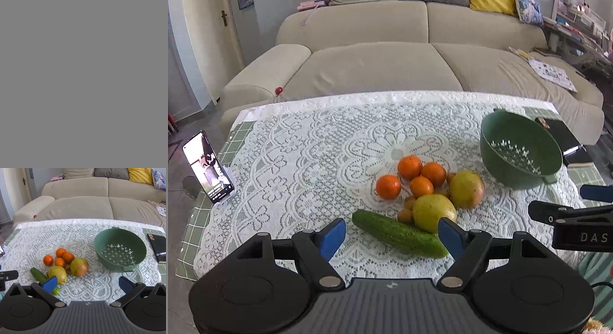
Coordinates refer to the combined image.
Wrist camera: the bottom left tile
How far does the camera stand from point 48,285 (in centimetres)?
10.6

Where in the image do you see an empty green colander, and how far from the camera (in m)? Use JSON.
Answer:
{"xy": [120, 249], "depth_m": 0.412}

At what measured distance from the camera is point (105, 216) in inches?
26.91

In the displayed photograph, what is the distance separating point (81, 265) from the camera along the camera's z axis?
1.016ft

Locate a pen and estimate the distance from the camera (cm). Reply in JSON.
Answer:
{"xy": [164, 253], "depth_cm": 34.4}

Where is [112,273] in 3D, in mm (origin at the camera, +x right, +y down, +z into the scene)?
(107, 81, 337)

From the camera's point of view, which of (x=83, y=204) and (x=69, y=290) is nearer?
(x=69, y=290)

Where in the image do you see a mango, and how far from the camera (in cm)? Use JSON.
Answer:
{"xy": [79, 267], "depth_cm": 30.7}

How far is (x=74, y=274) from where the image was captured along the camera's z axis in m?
0.311

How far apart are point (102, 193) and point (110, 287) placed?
1196 millimetres

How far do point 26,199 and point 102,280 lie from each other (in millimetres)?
3220

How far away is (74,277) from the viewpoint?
0.340m

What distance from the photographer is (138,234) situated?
0.482 meters

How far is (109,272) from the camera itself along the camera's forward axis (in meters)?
0.341

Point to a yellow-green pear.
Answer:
(57, 274)

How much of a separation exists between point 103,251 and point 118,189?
108.7cm

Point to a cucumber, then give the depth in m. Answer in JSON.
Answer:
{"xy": [38, 276], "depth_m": 0.310}

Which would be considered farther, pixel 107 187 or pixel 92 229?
pixel 107 187

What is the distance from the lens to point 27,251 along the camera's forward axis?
1.526 feet

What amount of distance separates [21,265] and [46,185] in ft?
4.368

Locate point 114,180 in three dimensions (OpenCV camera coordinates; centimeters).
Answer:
(40.8, -95.5, 97.7)

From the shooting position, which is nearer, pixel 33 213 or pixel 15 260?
pixel 15 260
